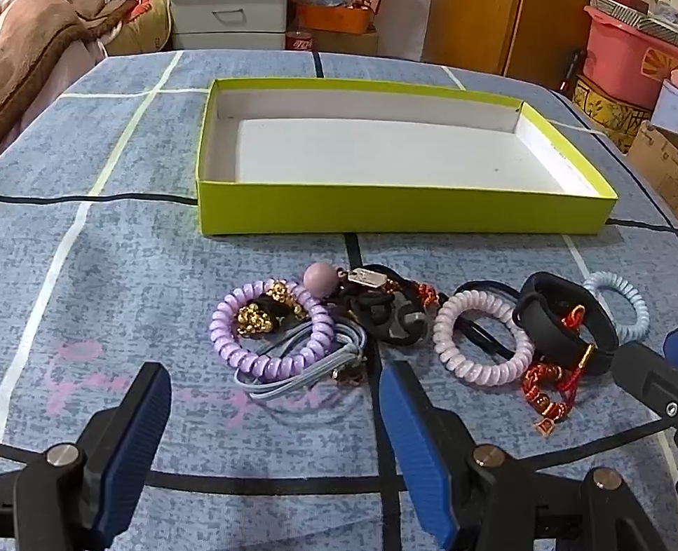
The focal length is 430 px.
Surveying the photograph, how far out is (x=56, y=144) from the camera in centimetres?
26.9

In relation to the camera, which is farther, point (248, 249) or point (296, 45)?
point (296, 45)

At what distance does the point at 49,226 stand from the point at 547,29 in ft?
4.04

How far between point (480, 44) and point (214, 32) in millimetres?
857

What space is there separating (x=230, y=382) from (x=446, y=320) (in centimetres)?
10.0

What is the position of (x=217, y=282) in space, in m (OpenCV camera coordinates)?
(-0.059, 0.003, 0.202)

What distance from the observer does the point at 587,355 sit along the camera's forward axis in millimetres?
167

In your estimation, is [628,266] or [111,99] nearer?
[628,266]

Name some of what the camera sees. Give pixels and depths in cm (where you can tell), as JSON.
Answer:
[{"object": "purple coil band", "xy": [269, 326]}, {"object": "pink coil band", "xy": [483, 336]}, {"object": "shallow green box", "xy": [392, 210], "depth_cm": 22.8}, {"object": "grey cord", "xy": [315, 371]}]

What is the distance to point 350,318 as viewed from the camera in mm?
188

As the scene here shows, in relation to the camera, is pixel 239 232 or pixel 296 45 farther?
pixel 296 45

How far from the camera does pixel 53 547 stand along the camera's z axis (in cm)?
4.6

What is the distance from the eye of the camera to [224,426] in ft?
0.50

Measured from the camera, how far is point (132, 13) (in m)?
0.99

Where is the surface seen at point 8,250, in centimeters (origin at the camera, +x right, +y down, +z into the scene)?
(-18.1, -1.2, 18.7)

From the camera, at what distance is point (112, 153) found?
0.874 ft

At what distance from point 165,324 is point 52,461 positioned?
0.396 ft

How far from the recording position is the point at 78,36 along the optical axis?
2.149ft
